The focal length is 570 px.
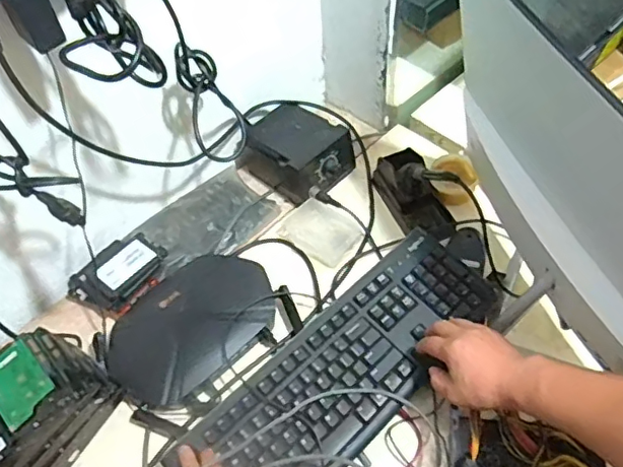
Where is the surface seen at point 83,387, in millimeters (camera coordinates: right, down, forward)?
(-244, 165, 613)

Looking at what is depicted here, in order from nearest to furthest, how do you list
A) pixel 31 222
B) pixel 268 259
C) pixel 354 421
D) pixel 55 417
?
pixel 55 417 < pixel 354 421 < pixel 31 222 < pixel 268 259

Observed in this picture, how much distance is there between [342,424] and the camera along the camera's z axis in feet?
2.12

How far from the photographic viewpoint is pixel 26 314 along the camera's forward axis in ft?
2.60

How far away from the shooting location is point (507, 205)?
70.3 cm

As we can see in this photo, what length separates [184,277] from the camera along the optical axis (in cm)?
79.0

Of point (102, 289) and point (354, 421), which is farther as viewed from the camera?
point (102, 289)

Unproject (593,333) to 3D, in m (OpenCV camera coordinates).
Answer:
(0.303, 0.108, 0.601)

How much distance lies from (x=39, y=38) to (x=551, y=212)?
0.54 metres

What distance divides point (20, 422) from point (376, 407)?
37.6 cm

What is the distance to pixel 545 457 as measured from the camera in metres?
0.60

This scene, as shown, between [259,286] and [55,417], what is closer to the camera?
[55,417]

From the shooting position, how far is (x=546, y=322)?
0.74m

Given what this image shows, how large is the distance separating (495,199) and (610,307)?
0.761 ft

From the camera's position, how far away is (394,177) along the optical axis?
847 millimetres

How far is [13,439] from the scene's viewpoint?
0.56m

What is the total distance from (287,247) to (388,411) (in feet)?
0.95

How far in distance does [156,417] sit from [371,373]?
26.8cm

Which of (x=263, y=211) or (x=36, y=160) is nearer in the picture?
(x=36, y=160)

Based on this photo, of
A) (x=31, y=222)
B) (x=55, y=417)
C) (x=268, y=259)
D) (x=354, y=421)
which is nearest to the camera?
(x=55, y=417)

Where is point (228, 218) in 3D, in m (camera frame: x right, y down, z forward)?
(-0.122, -0.021, 0.850)

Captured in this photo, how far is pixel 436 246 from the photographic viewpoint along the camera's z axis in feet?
2.52

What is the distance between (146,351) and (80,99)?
0.32 meters
